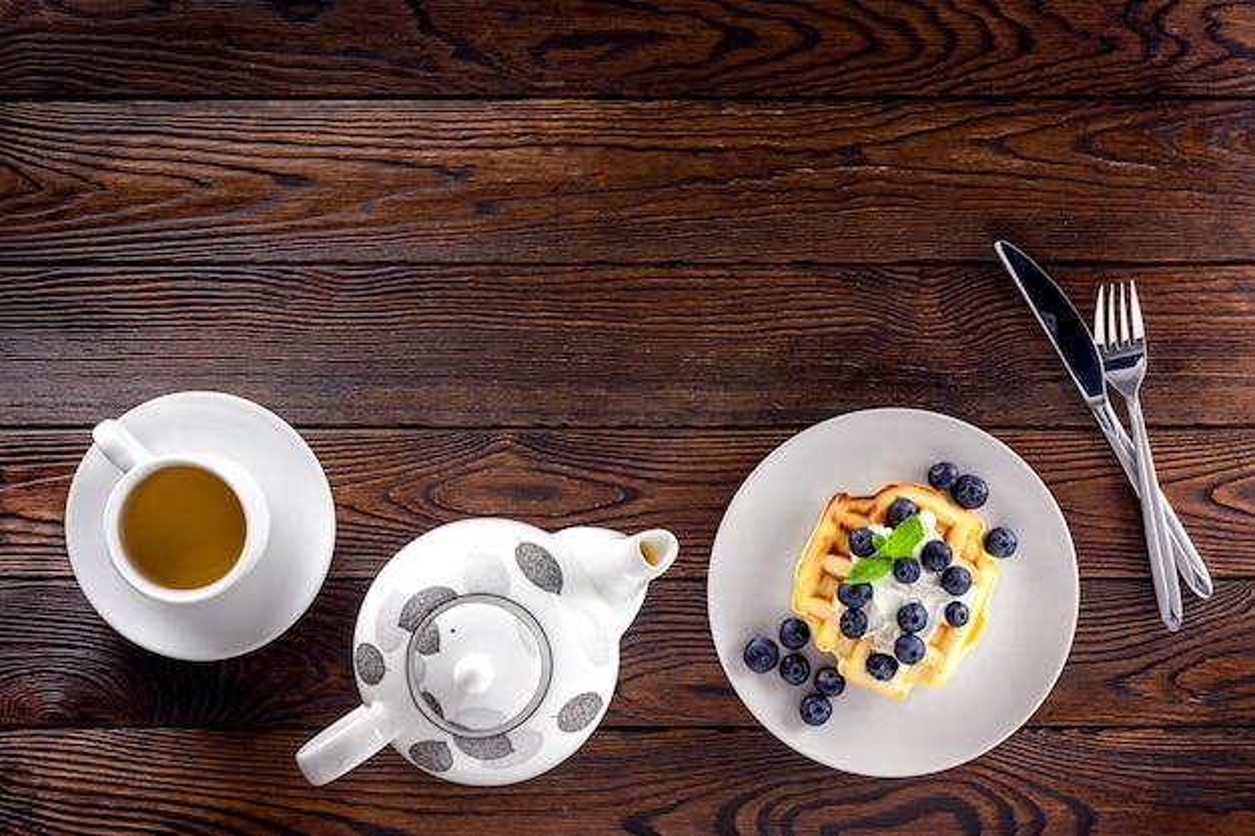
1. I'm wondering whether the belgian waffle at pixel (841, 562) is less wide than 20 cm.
yes
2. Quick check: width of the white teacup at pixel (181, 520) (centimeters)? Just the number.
8.3
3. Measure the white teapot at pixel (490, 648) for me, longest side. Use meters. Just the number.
0.217
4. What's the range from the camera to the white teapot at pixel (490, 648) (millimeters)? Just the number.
946
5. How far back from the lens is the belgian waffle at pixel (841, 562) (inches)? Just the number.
41.7
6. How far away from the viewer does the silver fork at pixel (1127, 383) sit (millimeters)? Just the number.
1123
